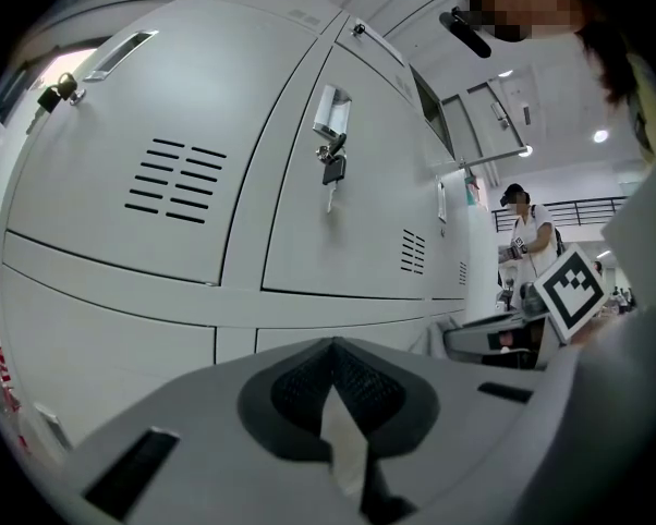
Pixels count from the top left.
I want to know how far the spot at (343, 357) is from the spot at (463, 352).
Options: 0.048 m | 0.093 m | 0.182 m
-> 0.182 m
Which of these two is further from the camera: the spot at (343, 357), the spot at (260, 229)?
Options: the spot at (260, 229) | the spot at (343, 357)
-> the spot at (260, 229)
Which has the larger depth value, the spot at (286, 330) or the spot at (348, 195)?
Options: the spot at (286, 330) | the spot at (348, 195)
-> the spot at (348, 195)
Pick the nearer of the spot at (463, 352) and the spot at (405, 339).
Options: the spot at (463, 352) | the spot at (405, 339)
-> the spot at (463, 352)
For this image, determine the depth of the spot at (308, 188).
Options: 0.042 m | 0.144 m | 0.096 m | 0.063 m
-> 0.144 m
